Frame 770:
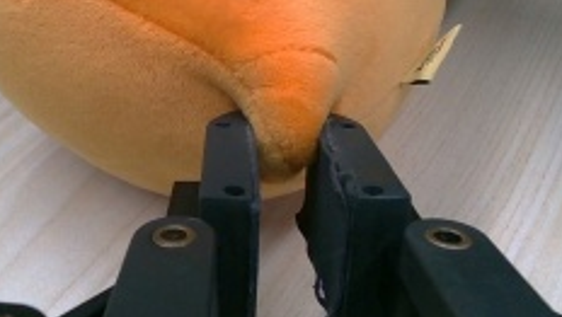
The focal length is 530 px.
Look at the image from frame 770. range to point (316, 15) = 0.090 m
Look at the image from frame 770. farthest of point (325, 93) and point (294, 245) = point (294, 245)
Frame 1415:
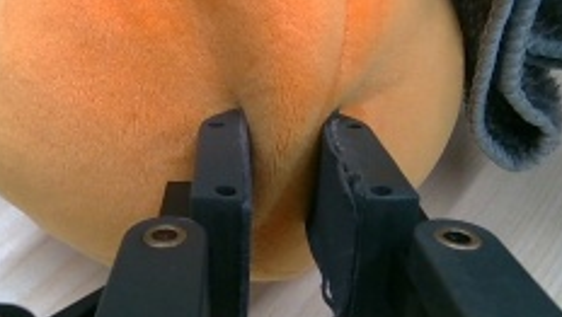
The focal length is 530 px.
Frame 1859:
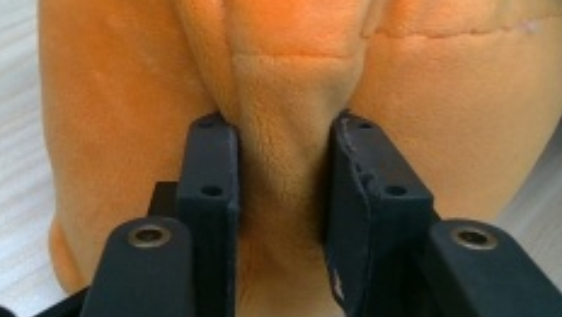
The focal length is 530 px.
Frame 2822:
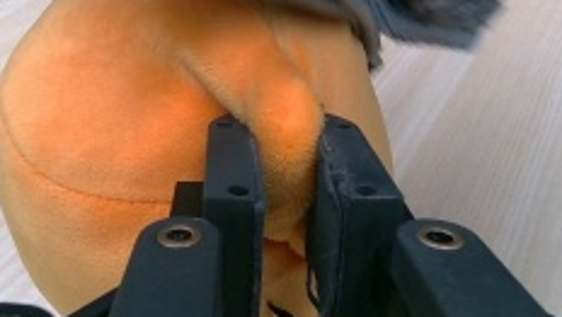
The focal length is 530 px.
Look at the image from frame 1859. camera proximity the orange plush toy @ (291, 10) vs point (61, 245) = the orange plush toy @ (291, 10)
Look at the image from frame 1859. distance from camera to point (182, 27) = 0.094 m
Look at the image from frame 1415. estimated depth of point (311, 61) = 0.096 m
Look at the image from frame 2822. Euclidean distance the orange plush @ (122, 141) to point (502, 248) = 0.171 m
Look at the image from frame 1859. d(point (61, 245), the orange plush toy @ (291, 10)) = 0.085 m
